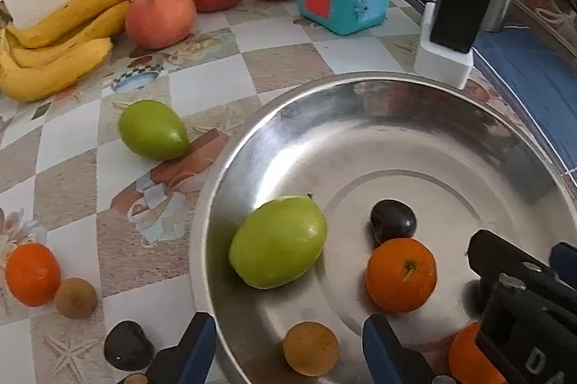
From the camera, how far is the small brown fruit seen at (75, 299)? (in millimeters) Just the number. 157
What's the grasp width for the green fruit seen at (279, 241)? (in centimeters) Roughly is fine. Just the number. 5
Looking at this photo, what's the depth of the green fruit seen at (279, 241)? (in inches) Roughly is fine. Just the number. 6
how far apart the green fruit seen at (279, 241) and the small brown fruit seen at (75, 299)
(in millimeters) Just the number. 123
